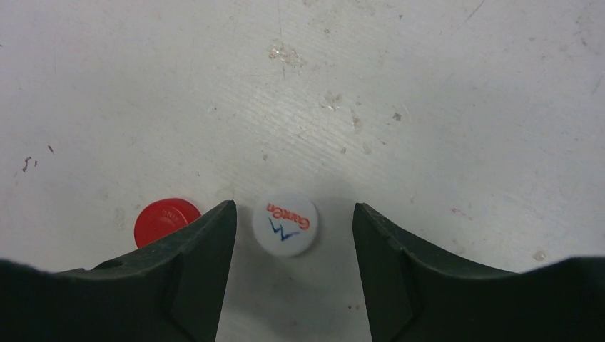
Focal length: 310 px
> If a hook dragged the red cap at pixel (164,219) horizontally until it reached the nearer side edge of the picture, would it move right or left?
A: left
B: right
A
> To push the red cap at pixel (164,219) toward the white cap at pixel (285,224), should I put my hand on the left or right side of the red cap at pixel (164,219), as seen from the camera?
A: left
B: right
A
